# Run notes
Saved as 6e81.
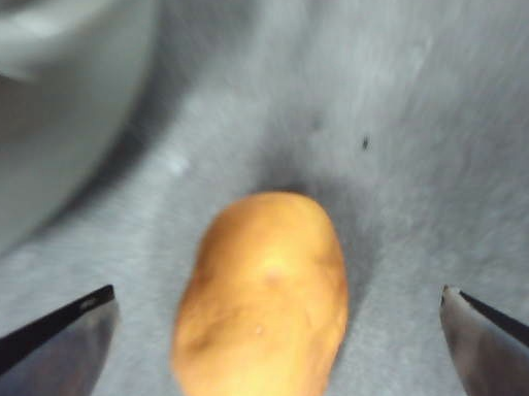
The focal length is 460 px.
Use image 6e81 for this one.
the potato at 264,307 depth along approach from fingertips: 0.7 cm.
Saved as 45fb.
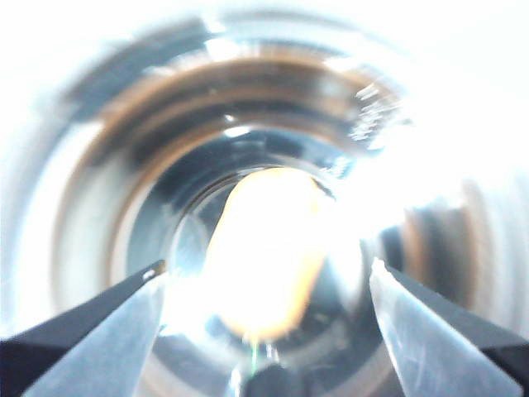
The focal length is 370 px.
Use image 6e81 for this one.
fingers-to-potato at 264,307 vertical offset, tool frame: 0.8 cm down.
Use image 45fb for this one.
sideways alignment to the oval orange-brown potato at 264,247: 0.3 cm left.
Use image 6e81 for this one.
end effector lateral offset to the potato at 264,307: 0.5 cm left.
